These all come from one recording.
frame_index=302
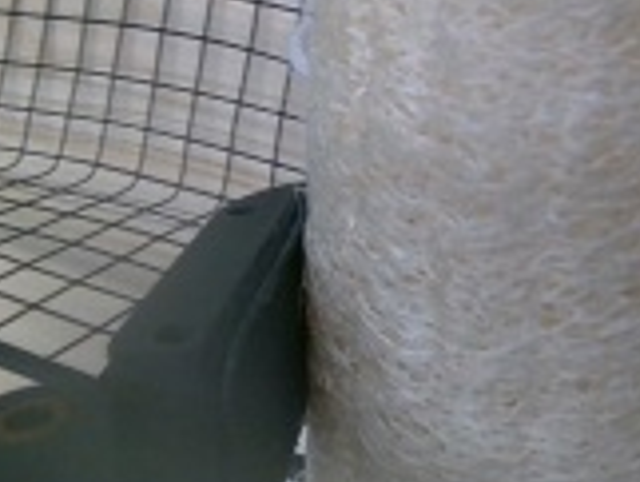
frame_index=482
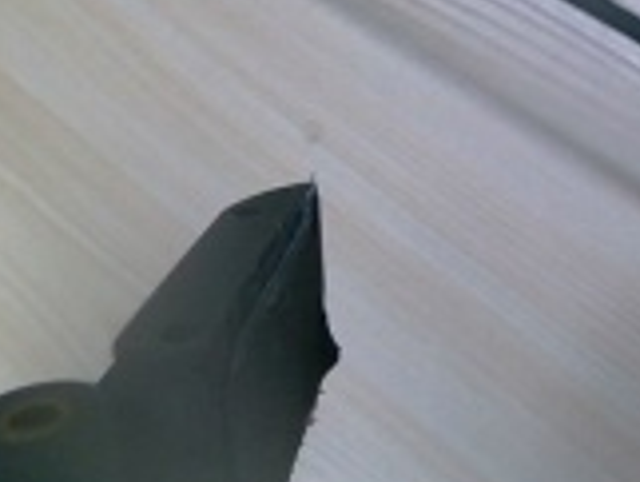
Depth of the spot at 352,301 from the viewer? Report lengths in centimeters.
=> About 22.7 centimetres
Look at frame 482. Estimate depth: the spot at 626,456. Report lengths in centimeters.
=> About 18.9 centimetres
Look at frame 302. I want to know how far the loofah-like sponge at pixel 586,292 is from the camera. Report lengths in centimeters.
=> About 6.9 centimetres
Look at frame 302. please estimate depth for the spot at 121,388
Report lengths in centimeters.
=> About 7.2 centimetres
